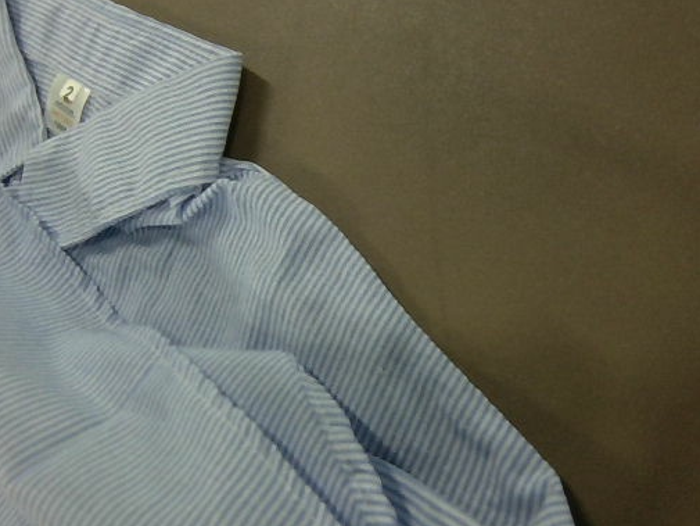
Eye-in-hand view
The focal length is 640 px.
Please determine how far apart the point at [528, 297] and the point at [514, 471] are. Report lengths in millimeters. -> 44 millimeters.
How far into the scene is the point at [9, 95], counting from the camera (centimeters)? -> 25.8 centimeters.
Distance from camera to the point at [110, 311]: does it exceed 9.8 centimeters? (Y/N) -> Y.
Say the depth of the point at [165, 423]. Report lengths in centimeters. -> 16.3 centimeters.
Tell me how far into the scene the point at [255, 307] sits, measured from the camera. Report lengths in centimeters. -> 18.9 centimeters.
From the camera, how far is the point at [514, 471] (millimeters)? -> 162 millimeters.
